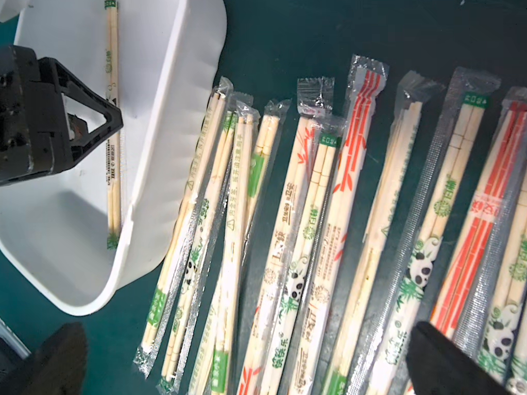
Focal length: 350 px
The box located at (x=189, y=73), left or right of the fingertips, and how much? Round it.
Left: 3 cm.
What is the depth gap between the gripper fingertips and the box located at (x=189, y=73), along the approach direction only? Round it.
About 15 cm.
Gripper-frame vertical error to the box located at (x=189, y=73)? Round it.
Up: 3 cm.
